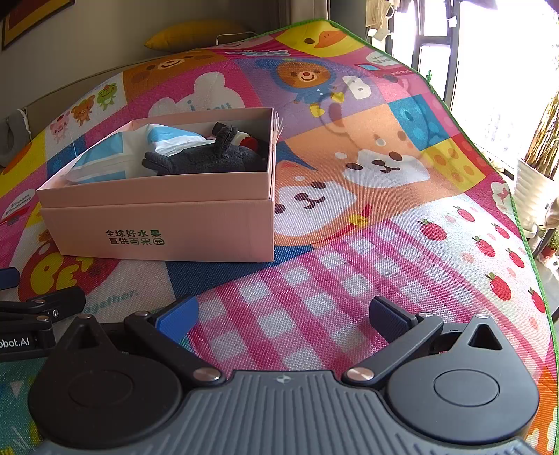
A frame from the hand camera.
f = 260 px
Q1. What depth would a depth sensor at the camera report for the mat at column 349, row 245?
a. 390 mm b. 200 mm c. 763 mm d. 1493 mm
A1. b

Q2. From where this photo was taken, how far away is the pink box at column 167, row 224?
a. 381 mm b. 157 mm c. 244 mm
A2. b

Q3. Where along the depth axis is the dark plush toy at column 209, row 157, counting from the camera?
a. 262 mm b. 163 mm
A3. b

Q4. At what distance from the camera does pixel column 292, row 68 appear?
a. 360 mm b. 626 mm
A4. a

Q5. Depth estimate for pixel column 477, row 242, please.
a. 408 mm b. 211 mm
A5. b

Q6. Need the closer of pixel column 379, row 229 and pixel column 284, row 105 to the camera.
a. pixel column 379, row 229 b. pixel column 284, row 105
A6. a

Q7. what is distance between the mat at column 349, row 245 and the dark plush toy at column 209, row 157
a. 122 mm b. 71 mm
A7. a

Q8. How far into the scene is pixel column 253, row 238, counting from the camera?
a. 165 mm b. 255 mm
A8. a

